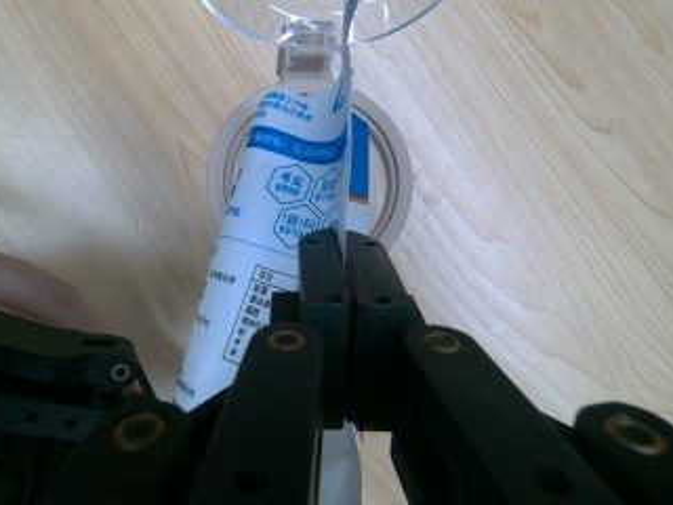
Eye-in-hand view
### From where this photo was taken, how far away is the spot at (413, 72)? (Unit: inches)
The spot at (413, 72) sits 11 inches from the camera.

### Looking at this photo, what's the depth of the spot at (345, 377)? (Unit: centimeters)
From the lens, the spot at (345, 377) is about 8 centimeters away.

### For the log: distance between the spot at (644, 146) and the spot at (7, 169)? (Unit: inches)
The distance of the spot at (644, 146) from the spot at (7, 169) is about 15 inches.

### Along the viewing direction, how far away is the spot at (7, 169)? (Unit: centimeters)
In this image, the depth of the spot at (7, 169) is roughly 24 centimeters.

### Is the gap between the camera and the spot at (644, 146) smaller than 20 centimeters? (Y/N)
N

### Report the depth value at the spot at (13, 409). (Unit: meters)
In camera coordinates, the spot at (13, 409) has a depth of 0.13 meters.

